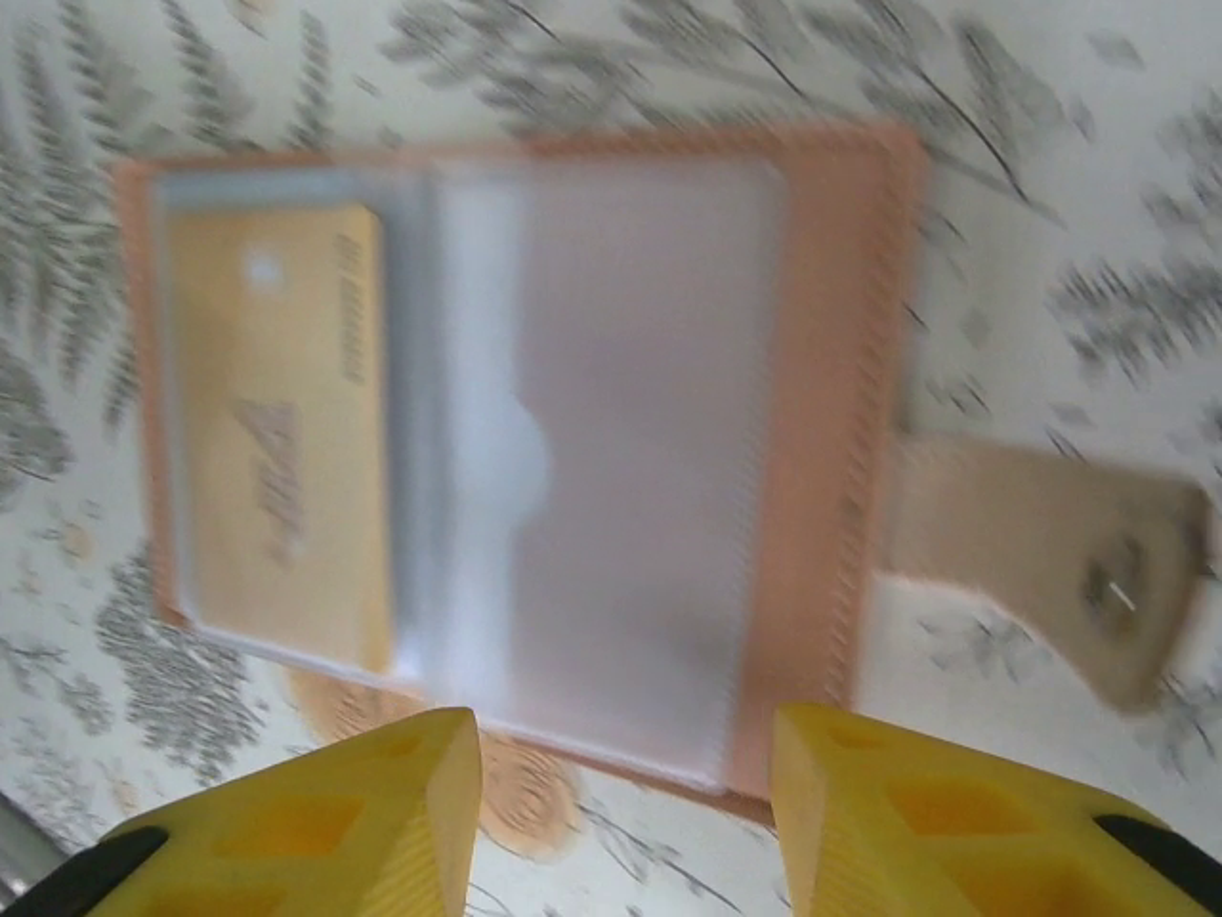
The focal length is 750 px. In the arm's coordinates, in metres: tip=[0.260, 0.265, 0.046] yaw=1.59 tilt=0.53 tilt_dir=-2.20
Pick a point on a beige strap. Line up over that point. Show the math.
Beige strap: pixel (1089, 549)
Where the gripper would land: (709, 649)
Error right in the image ~ 0.053 m
Error up in the image ~ 0.022 m
Image right, in the arm's axes = (cos(yaw), sin(yaw)) = (cos(1.59), sin(1.59)) = (-0.019, 1.000)
Image up, in the arm's axes = (-sin(yaw), cos(yaw)) = (-1.000, -0.019)
Move = error right * image right + error up * image up = 0.053 * (-0.019, 1.000) + 0.022 * (-1.000, -0.019) = (-0.023, 0.053) m
Goal = tip + move = (0.260, 0.265) + (-0.023, 0.053) = (0.237, 0.318) m
Length of the move = sqrt((-0.023)**2 + 0.053**2) = 0.058 m
Already lined up (within 0.02 m)? 0.058 >= 0.02, so no
